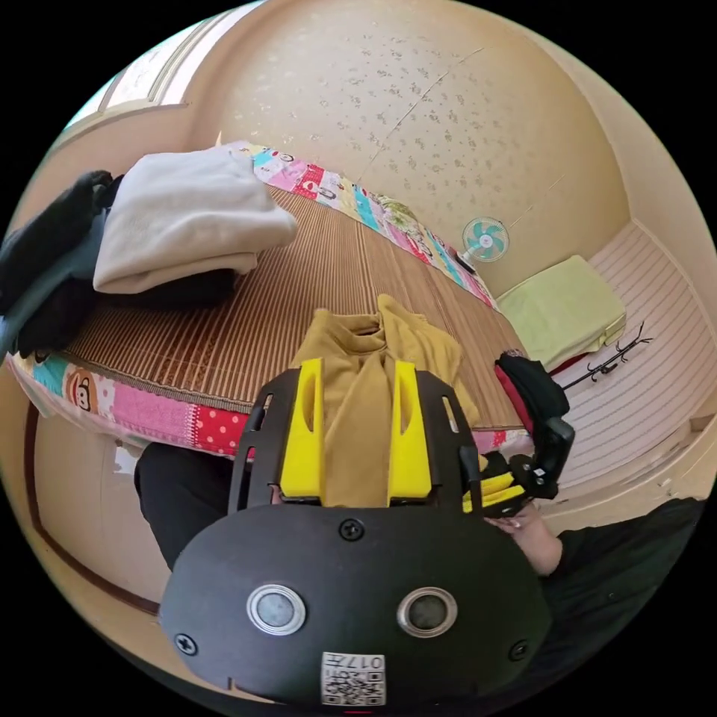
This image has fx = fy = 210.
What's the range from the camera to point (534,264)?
182.1 cm, roughly.

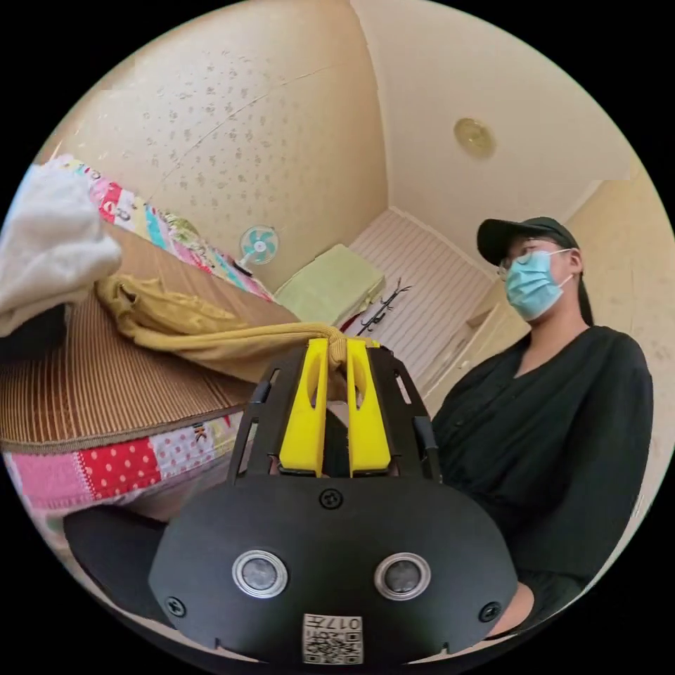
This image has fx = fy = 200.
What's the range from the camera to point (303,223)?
225.7 cm, roughly.

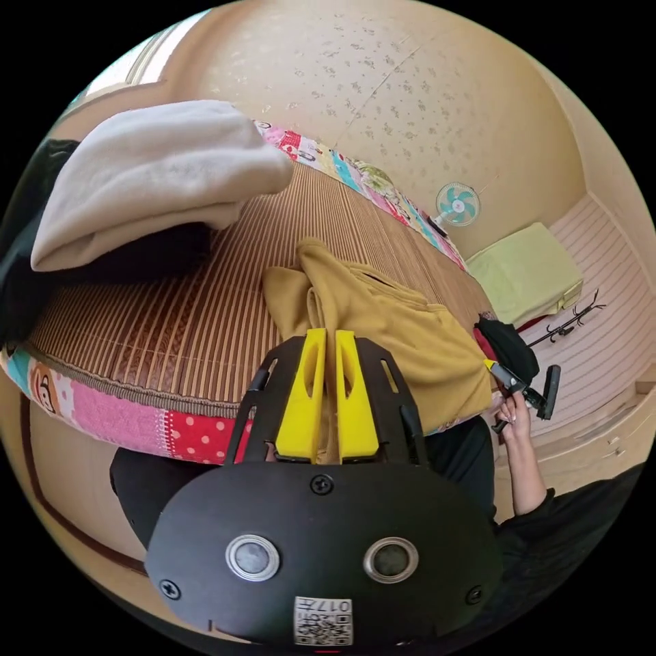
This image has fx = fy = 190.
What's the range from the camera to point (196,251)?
18.9 cm, roughly.

